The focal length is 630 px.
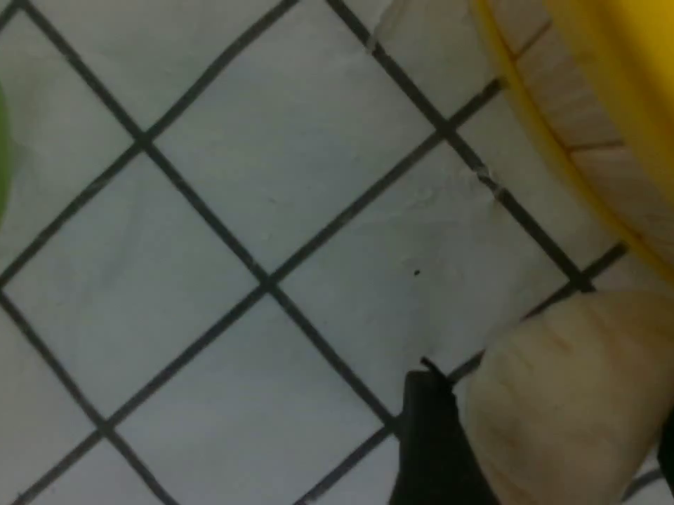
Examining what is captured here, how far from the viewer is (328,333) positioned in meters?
0.14

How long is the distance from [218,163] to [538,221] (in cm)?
6.7

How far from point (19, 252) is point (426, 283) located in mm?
91

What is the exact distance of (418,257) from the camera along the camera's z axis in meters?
0.13

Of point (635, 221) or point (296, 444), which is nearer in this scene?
point (635, 221)

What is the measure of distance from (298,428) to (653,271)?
0.261 feet

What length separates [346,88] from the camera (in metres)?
0.13

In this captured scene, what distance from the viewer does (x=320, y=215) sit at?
5.28 inches

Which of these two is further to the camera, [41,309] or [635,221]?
[41,309]

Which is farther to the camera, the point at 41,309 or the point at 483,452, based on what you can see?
the point at 41,309

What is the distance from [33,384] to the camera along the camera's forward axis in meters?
0.14

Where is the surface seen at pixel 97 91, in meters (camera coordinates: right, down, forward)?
(-0.052, -0.035, 0.137)

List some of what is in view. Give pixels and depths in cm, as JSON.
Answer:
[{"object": "white black-gridded tablecloth", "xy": [194, 266], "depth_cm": 13.8}, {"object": "cream-white crescent-shaped toy dumpling", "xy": [580, 392], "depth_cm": 11.1}]

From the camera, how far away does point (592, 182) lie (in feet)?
0.40

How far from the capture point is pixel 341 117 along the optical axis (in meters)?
0.13

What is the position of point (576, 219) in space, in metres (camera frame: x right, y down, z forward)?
(0.048, -0.006, 0.129)

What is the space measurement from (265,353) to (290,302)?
0.041 feet

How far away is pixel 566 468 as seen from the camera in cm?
11.2
